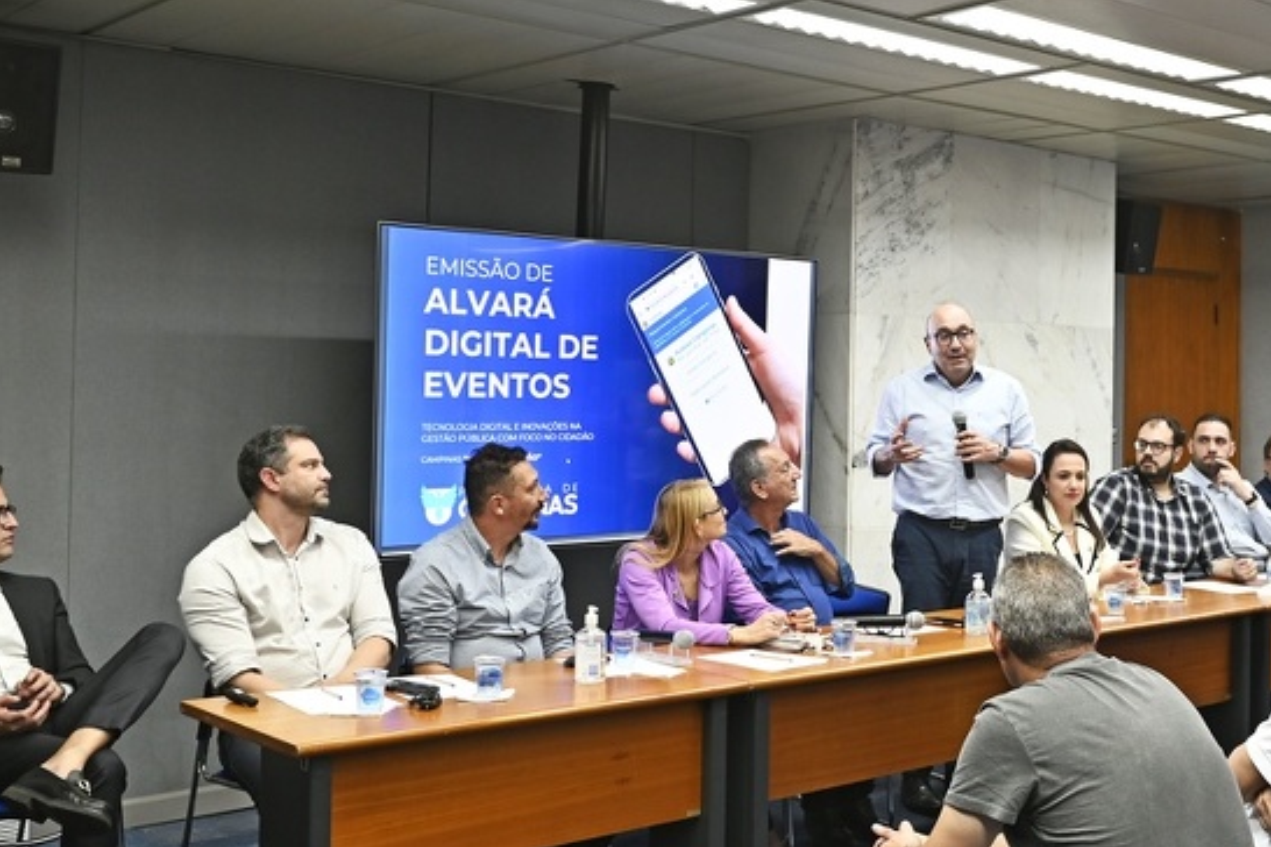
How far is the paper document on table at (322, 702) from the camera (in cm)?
367.8
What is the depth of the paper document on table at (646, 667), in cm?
419.9
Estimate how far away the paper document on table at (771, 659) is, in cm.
440.6
